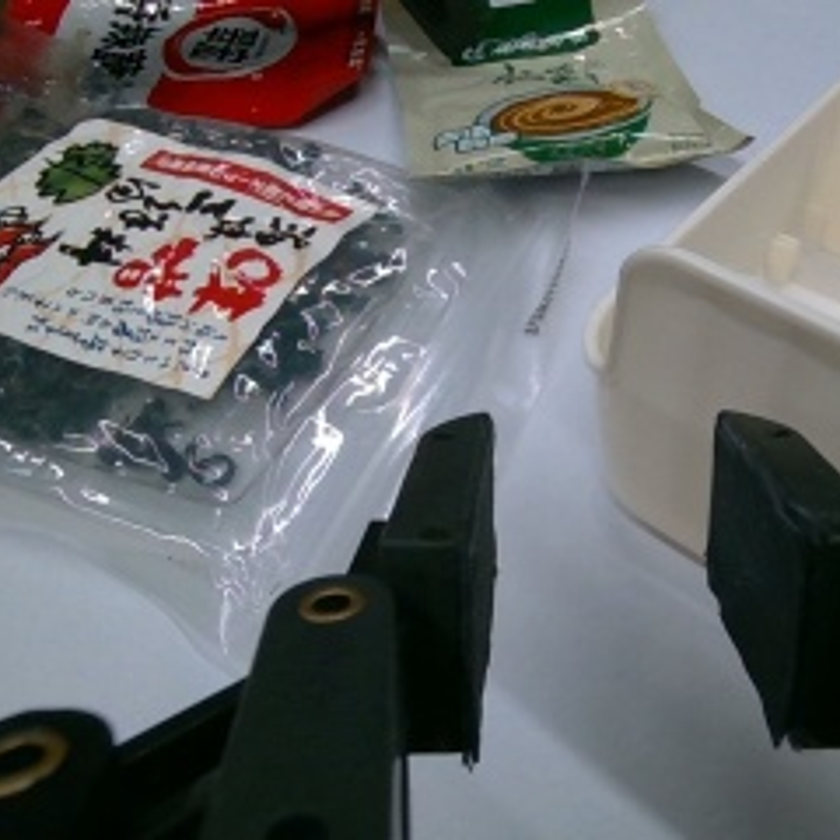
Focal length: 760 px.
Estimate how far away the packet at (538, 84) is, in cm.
35.0
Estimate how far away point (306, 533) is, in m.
0.197
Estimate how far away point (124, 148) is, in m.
0.273
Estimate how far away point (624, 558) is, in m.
0.192
